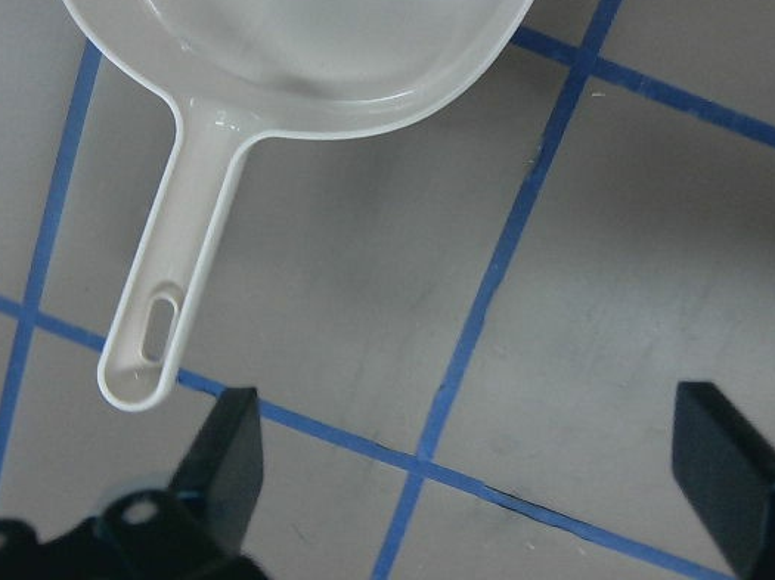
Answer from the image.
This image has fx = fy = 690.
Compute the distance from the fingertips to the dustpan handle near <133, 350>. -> About 19.7 cm from the dustpan handle near <133, 350>.
